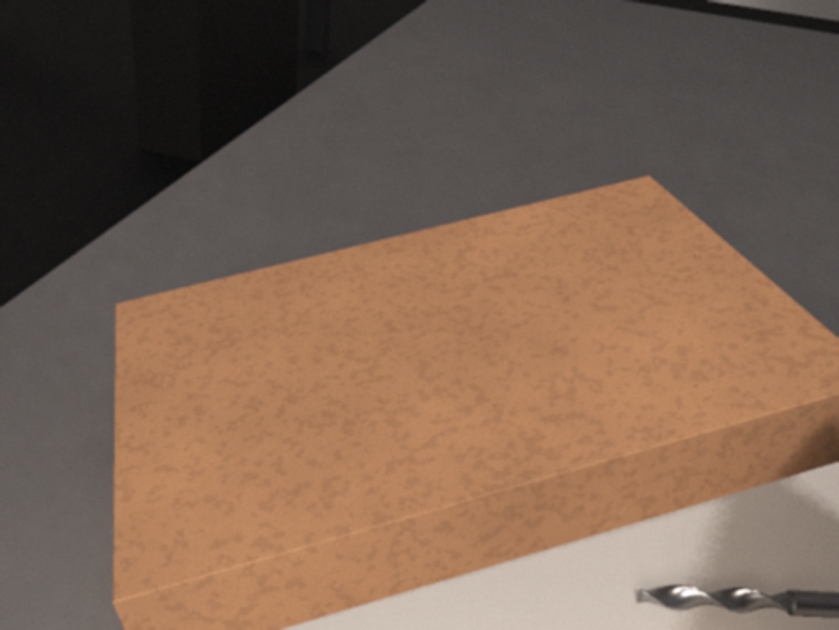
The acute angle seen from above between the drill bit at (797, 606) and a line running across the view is 2°.
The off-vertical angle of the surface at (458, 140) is 90°.
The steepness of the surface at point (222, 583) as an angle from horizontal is 90°.
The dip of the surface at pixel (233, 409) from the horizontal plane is 13°.
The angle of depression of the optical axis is 31°.
